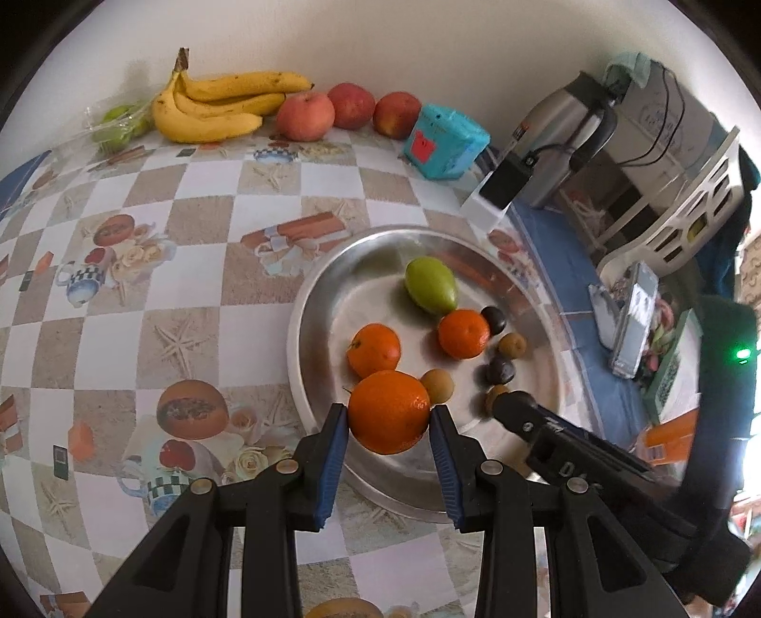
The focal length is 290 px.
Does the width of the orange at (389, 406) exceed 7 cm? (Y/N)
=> N
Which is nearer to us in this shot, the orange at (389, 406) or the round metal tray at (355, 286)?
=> the orange
